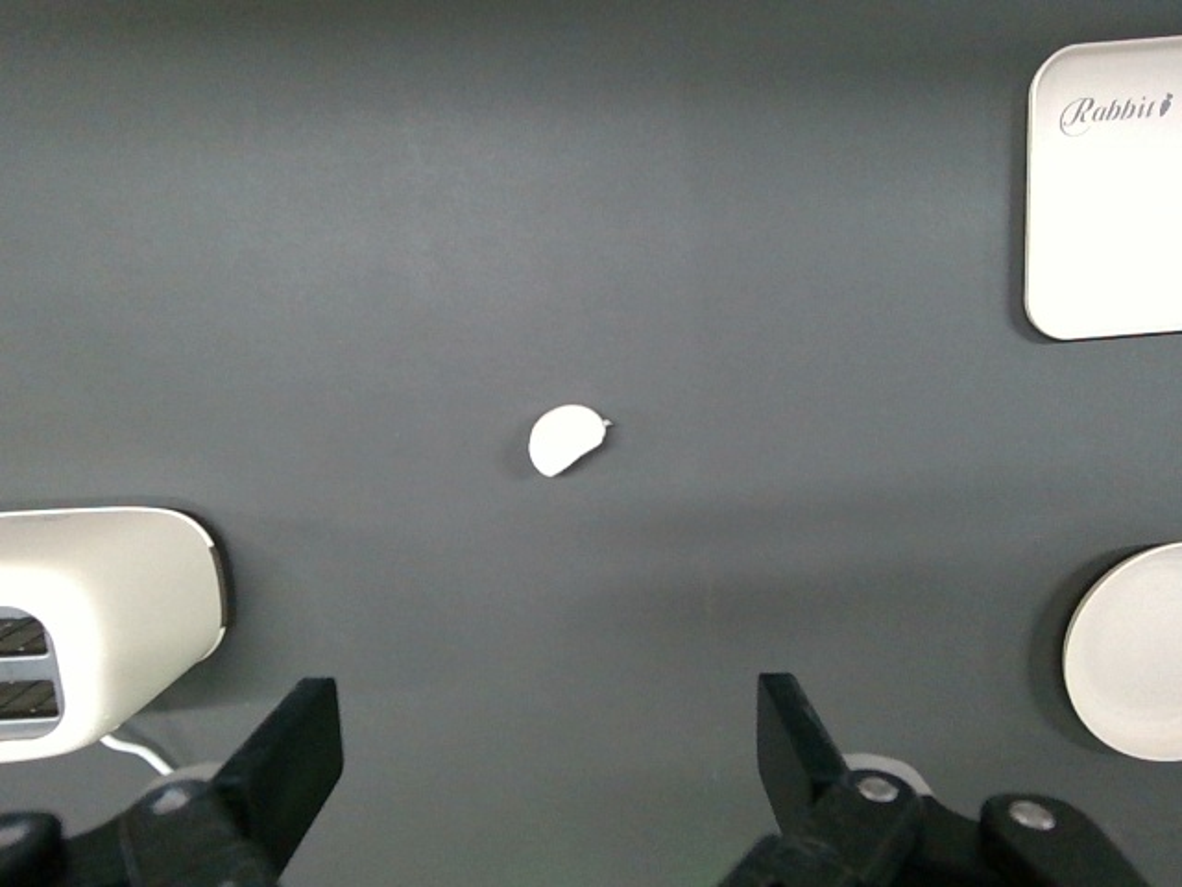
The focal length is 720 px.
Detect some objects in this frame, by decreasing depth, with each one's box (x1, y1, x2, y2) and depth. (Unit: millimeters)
small white object: [1064, 543, 1182, 761]; 616 mm
small white object: [528, 405, 611, 477]; 577 mm
small white object: [1025, 37, 1182, 340]; 560 mm
small white object: [0, 506, 225, 763]; 453 mm

